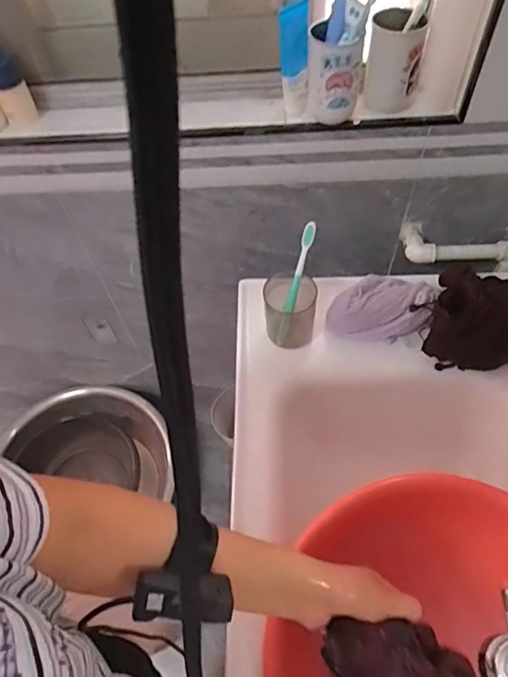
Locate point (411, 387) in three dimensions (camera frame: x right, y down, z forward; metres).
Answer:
(0.232, 0.072, 0.721)

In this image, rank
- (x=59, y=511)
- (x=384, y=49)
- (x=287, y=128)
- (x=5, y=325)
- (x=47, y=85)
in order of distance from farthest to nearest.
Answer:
(x=5, y=325) → (x=47, y=85) → (x=287, y=128) → (x=384, y=49) → (x=59, y=511)

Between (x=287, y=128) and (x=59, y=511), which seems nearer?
(x=59, y=511)

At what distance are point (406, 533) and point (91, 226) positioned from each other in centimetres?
81.5

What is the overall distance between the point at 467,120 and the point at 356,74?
0.627 feet

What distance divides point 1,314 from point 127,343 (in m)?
0.338

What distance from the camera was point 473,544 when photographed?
0.534 meters

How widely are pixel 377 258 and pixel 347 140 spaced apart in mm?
310

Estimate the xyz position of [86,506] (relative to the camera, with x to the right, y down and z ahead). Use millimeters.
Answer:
(-133, 134, 387)

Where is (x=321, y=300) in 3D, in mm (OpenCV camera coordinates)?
(116, -66, 847)

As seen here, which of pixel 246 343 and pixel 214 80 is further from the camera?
pixel 214 80

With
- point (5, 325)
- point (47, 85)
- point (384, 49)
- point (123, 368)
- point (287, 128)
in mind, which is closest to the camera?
point (384, 49)

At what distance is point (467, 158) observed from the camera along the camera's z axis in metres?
0.830

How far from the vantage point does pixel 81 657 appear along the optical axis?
0.314m

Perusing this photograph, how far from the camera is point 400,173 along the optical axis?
2.814 feet

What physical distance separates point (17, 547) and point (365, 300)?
21.27 inches

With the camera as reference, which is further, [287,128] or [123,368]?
[123,368]

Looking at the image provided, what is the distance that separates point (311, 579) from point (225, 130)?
0.730 meters

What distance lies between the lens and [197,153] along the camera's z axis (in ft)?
2.820

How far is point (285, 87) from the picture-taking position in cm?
79.9

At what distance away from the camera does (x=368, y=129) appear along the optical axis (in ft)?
2.663

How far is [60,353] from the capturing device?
149.5 cm

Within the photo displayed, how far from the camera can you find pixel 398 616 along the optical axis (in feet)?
1.459
